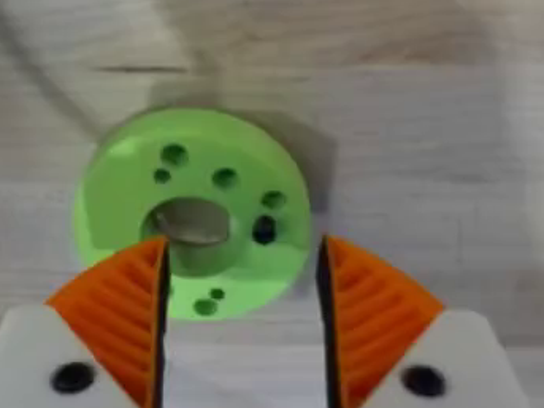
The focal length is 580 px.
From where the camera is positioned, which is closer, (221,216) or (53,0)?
(53,0)

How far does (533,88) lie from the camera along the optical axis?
204 millimetres

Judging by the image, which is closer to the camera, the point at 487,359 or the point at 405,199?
the point at 487,359

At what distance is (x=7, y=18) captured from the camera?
0.18m

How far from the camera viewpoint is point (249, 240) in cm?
21.1

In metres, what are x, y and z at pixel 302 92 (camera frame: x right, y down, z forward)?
(0.010, -0.038, 0.202)

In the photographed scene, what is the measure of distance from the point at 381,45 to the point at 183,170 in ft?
0.25

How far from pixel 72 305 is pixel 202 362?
0.15 meters

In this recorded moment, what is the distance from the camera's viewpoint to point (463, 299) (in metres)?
0.26

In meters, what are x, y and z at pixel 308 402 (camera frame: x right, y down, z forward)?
(0.019, 0.102, 0.297)

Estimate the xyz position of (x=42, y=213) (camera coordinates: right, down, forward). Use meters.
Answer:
(-0.092, 0.004, 0.227)

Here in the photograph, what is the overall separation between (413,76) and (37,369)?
0.488 ft

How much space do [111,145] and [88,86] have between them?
0.92 inches

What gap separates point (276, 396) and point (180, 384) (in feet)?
0.16

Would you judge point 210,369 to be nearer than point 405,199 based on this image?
No

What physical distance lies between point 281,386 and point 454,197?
0.428ft

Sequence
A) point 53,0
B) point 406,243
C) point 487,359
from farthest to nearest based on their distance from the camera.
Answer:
point 406,243 > point 53,0 > point 487,359

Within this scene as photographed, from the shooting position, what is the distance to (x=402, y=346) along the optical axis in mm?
131

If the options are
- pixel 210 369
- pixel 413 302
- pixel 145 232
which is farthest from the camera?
pixel 210 369

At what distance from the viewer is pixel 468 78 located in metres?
0.20

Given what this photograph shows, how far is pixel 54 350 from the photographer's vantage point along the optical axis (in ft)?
0.40

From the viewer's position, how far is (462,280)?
9.93 inches

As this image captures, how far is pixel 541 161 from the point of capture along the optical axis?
22.0cm
